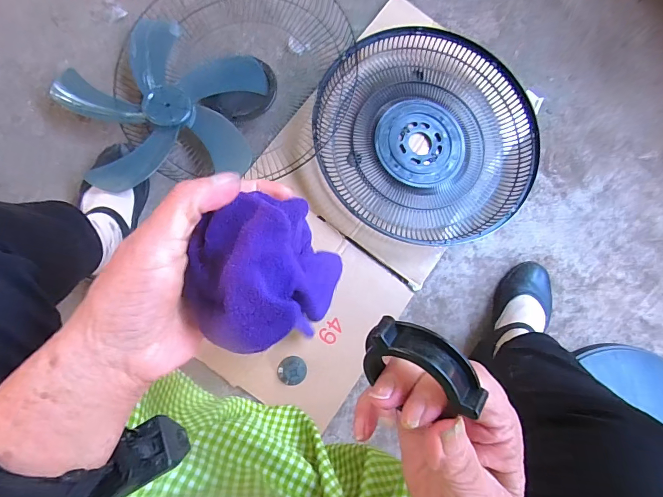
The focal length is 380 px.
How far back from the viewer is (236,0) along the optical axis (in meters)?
0.697

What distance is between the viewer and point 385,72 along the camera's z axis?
0.721 meters

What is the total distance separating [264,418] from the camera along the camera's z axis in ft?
1.465

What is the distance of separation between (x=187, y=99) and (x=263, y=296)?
0.579 meters

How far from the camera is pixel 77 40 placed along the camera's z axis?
0.661 m

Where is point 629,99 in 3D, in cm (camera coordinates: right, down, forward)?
(63.1, -31.6, 79.8)

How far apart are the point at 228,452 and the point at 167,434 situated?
0.147 m

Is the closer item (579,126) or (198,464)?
(198,464)

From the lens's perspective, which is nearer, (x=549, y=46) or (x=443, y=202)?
(x=443, y=202)

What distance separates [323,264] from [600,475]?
0.265 meters

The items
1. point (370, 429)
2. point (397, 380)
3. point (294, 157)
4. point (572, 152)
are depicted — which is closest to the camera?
point (397, 380)

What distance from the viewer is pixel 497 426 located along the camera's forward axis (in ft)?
0.571

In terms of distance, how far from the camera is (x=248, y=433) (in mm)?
381

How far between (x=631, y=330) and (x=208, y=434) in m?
0.778

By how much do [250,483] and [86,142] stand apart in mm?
603

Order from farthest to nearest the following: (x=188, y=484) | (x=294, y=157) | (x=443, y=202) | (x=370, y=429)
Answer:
(x=443, y=202) → (x=294, y=157) → (x=188, y=484) → (x=370, y=429)

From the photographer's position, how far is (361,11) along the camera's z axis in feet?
2.447

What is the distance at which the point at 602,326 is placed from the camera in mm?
715

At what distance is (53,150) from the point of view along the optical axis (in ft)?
2.071

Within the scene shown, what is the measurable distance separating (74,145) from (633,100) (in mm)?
1094

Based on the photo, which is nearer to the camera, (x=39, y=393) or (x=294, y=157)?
(x=39, y=393)

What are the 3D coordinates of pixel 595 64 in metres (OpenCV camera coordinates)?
(0.572, -0.400, 0.817)

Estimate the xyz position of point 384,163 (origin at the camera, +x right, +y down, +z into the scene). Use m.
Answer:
(0.098, -0.157, 0.692)
